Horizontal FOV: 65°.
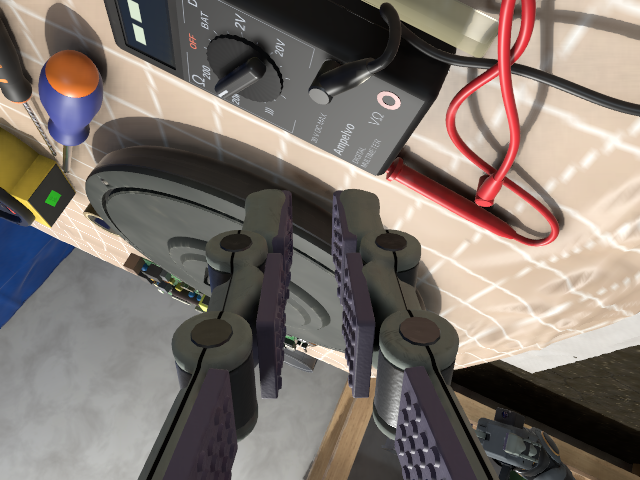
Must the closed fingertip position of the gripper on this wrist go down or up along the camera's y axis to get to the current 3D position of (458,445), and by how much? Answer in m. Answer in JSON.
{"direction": "down", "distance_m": 0.027}

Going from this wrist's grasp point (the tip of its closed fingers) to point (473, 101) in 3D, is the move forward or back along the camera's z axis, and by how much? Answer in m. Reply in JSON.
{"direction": "forward", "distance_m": 0.037}

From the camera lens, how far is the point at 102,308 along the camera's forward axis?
2.36m

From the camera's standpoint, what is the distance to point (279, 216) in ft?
0.44

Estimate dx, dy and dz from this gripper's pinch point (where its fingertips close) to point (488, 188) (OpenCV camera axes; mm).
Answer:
(67, -24, 54)

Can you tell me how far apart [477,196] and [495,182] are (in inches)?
0.69

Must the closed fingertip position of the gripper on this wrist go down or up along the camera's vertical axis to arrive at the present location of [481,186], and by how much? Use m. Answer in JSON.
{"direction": "up", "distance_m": 0.025}

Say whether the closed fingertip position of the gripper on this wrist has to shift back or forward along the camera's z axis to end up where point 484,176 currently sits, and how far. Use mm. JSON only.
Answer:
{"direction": "forward", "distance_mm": 66}

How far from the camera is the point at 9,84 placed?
0.30m

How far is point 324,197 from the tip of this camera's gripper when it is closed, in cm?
15.1

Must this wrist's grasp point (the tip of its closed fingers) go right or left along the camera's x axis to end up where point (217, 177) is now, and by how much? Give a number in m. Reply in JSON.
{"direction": "left", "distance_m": 0.056}

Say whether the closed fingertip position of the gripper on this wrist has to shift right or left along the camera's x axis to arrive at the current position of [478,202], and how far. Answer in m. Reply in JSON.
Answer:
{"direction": "right", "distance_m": 0.067}

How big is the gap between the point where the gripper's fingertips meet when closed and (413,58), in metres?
0.07

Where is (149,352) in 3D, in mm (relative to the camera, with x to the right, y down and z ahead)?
(-782, 516, 2310)

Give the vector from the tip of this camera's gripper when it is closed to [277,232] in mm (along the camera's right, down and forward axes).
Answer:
(-9, -6, -12)

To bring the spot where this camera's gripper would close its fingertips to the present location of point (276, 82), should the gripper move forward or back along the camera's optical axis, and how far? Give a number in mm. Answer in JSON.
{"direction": "forward", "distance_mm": 27}

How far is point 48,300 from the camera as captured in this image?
2346mm

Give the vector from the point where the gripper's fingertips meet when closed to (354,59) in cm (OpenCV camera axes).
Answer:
(1.2, -5.6, 0.7)
